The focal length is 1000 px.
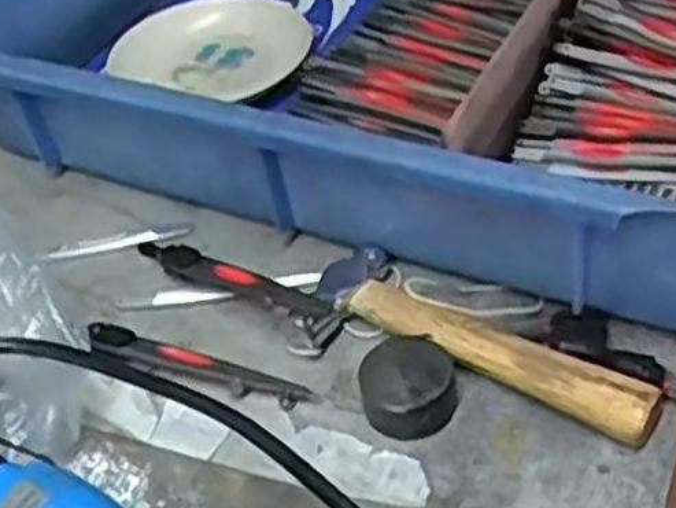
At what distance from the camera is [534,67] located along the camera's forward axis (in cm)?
50.4

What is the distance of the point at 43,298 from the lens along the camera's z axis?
432mm

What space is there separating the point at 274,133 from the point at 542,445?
173mm

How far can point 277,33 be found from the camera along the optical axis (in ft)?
2.050

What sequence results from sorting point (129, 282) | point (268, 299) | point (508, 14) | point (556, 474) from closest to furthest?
1. point (556, 474)
2. point (268, 299)
3. point (129, 282)
4. point (508, 14)

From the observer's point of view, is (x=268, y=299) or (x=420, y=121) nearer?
(x=268, y=299)

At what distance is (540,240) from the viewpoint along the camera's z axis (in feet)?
1.332

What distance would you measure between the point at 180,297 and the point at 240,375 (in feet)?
0.210

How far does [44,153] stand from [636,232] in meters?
0.330

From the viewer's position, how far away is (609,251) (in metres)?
0.392

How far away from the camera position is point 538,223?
0.396 m

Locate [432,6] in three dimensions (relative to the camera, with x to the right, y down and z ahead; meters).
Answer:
(0.057, -0.149, 0.592)

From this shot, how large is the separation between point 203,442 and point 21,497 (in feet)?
0.283

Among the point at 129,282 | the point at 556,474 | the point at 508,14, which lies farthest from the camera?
the point at 508,14

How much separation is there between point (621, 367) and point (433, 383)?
78mm

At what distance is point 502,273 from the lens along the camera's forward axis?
445mm

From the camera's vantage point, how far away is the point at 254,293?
452 millimetres

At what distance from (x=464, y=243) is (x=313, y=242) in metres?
0.090

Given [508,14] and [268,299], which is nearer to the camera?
[268,299]

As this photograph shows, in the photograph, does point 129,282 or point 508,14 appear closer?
point 129,282

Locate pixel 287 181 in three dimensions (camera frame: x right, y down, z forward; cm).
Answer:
(-2.4, -3.4, 47.1)

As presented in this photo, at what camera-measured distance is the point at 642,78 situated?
0.501m

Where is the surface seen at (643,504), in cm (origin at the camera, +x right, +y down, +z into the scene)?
(11.3, 9.3, 36.8)
